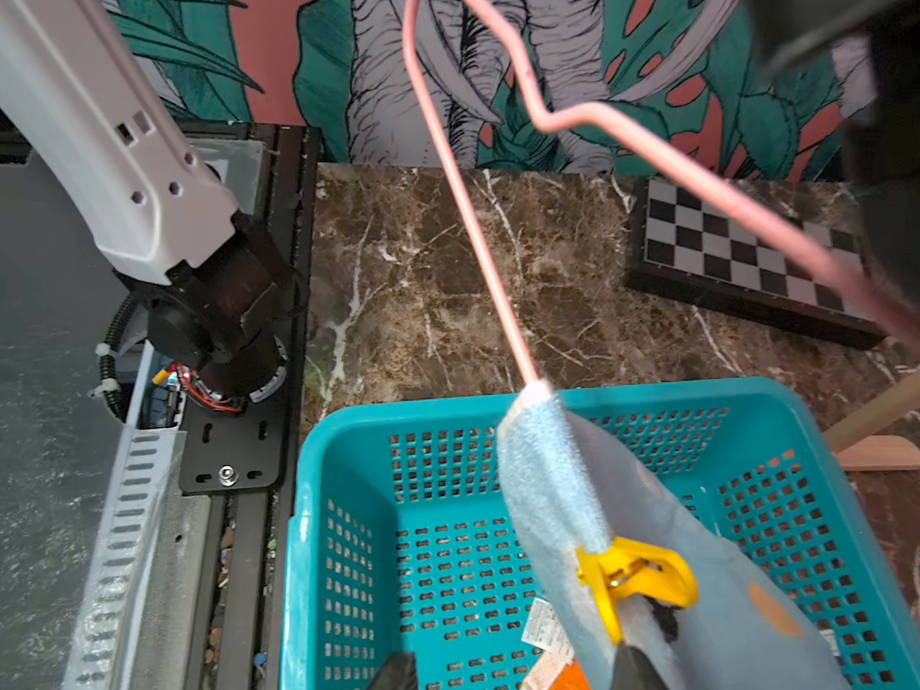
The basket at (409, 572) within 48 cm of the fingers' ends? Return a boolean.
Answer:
True
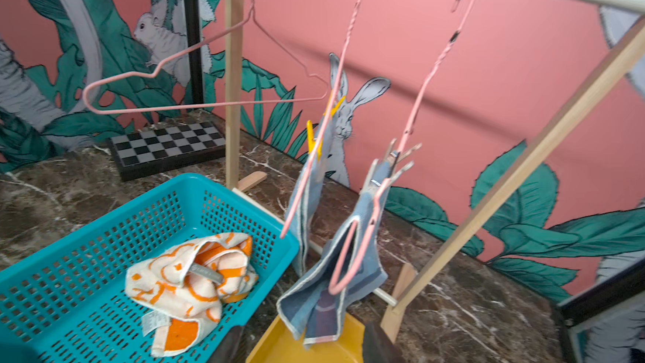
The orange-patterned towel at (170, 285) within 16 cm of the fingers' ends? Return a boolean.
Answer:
False
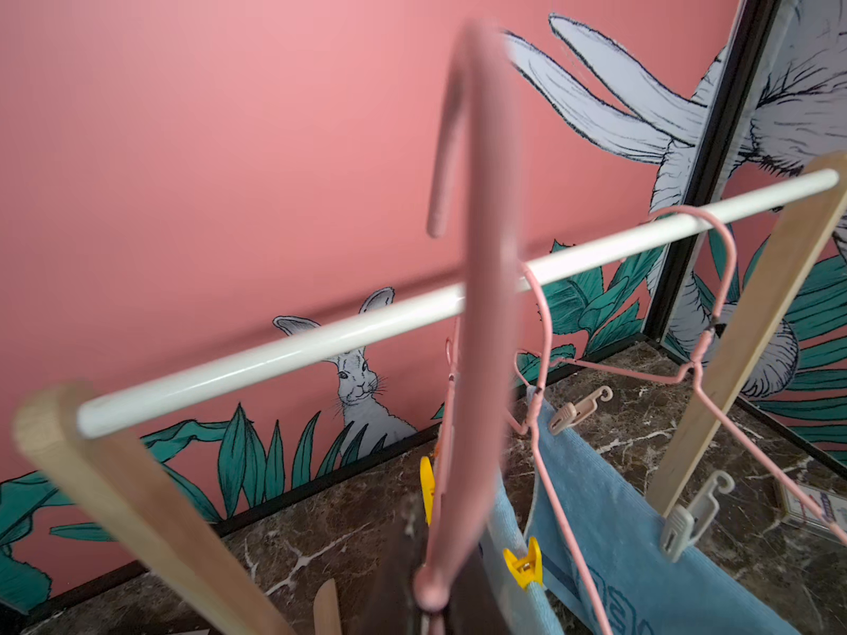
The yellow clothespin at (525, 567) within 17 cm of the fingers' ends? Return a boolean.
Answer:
False
